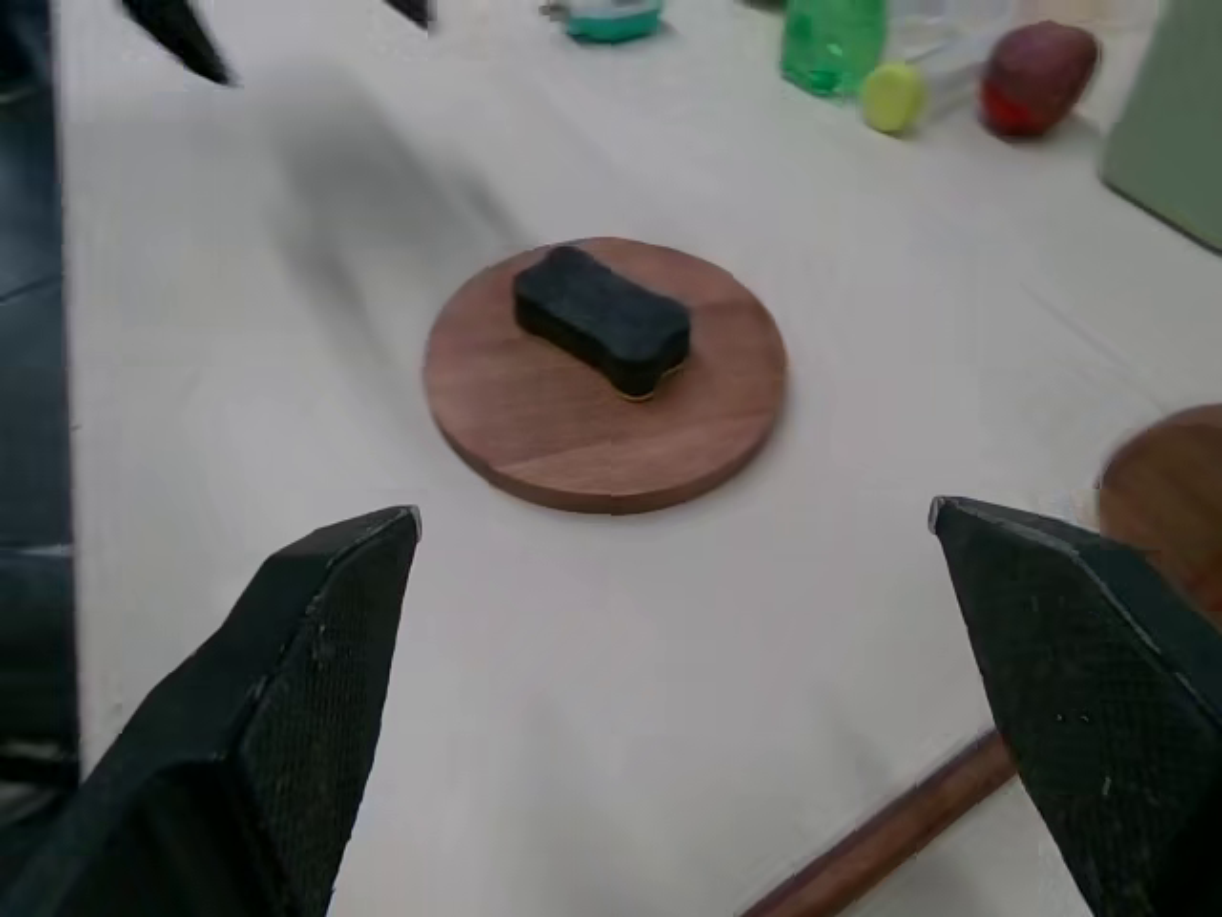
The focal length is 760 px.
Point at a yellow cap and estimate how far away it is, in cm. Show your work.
Pixel: (892, 90)
Edge pixels: (860, 98), (925, 98)
Span in the image = 925 − 860 = 65 px
Actual span ≈ 3.5 cm
Distance from the camera = focal length × actual span / span in the image = 760 × 3.5 / 65 = 40.9 cm
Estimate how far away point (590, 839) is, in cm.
20.0
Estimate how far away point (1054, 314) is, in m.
0.333
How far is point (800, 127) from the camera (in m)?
0.429
